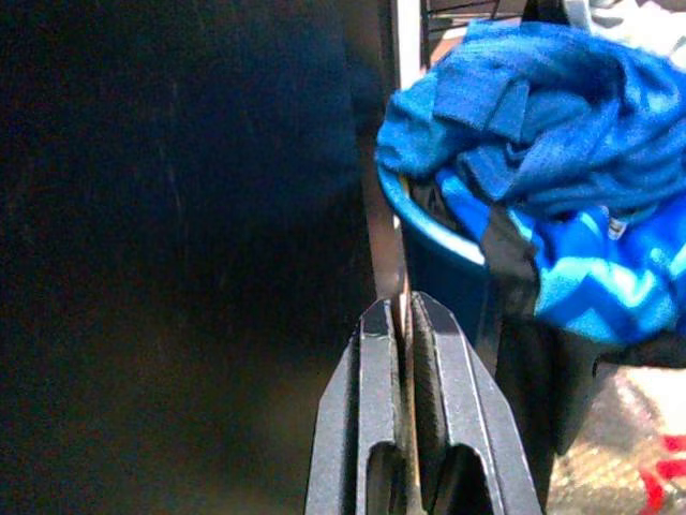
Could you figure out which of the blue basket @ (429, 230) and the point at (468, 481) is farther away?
The blue basket @ (429, 230)
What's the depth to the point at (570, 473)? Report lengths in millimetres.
~482 millimetres
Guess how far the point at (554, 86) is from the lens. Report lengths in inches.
~12.8 inches
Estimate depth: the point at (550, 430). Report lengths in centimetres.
~33.8 centimetres
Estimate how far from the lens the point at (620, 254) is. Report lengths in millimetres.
~283 millimetres
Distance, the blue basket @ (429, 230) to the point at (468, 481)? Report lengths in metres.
~0.276 metres
